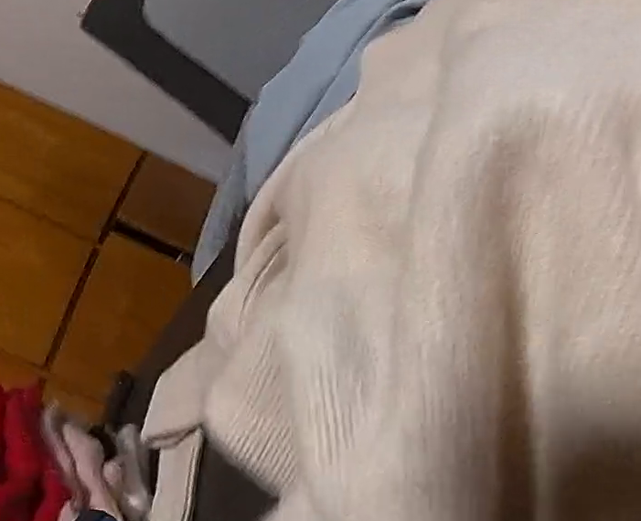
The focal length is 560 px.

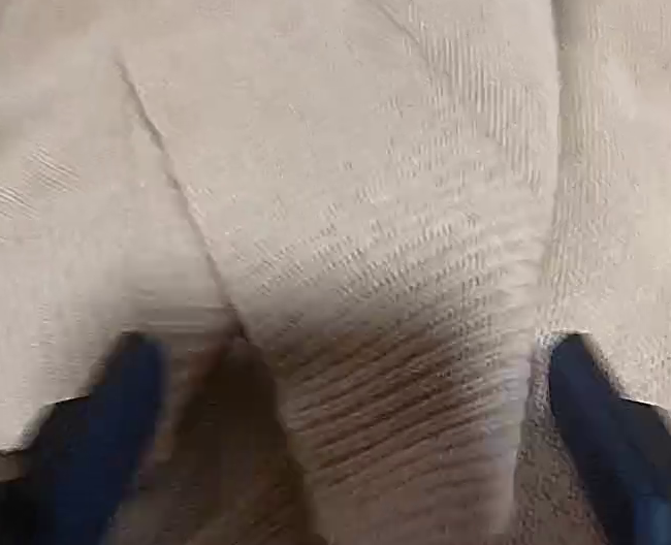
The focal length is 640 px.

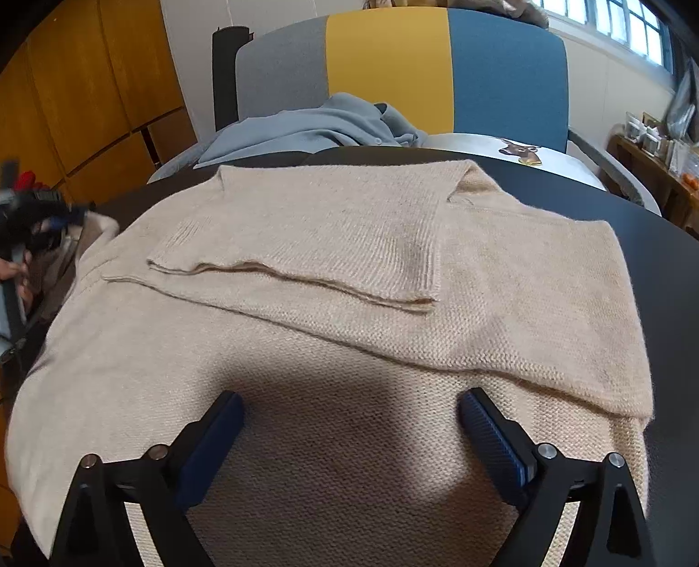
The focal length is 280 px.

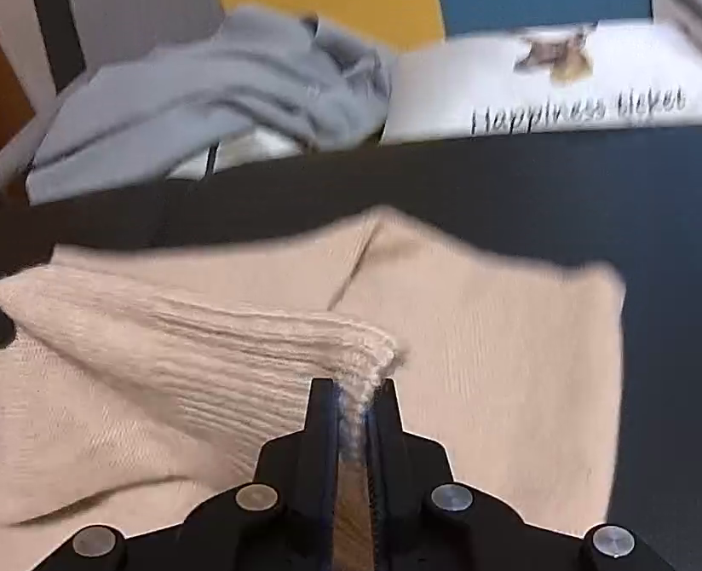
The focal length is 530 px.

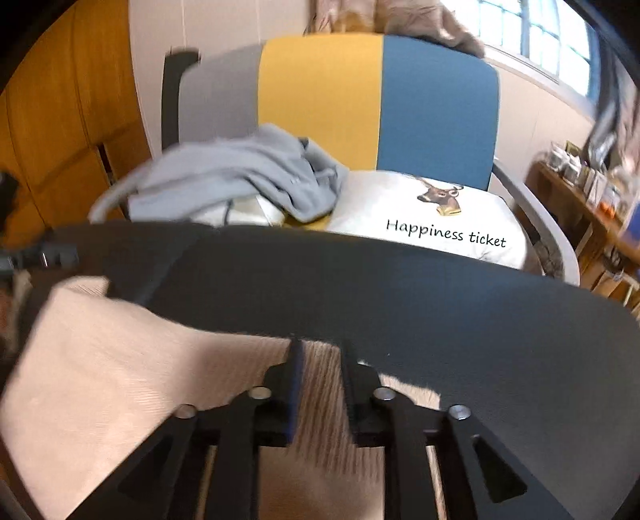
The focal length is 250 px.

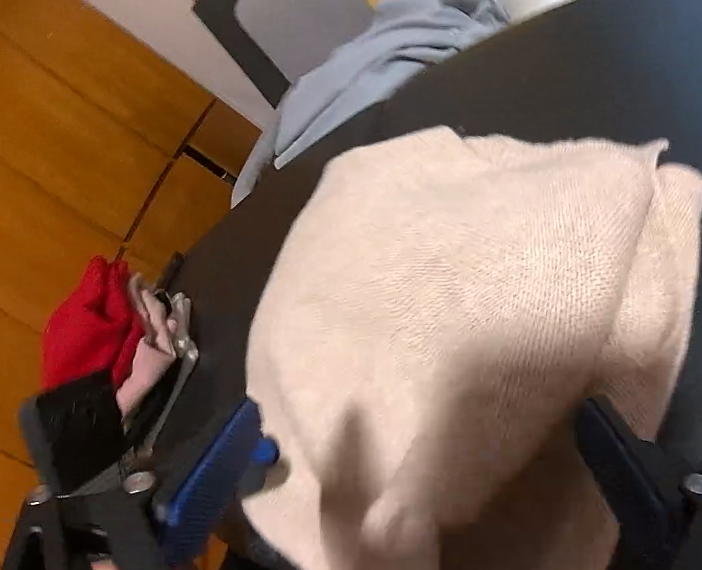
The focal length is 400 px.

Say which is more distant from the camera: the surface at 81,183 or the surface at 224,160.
the surface at 224,160
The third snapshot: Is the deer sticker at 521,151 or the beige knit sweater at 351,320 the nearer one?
the beige knit sweater
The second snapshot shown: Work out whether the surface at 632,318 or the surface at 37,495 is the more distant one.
the surface at 632,318
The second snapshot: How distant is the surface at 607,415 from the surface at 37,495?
0.08 m
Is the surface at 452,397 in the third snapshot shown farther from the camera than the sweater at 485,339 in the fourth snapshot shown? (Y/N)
N
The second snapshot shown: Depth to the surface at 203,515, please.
0.14 m
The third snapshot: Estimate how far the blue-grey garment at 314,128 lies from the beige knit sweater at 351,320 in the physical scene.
0.66 m
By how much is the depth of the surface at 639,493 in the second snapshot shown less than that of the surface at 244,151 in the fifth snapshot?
0.50 m
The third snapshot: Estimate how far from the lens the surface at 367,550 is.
0.06 m
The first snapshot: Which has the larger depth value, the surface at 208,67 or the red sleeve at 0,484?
the surface at 208,67
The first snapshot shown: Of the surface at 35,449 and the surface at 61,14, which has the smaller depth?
the surface at 35,449
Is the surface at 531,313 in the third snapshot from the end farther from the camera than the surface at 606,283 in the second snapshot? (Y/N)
Y
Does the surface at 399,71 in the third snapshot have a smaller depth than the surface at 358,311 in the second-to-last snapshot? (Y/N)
N
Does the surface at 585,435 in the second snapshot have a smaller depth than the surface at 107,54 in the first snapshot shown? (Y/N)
Y
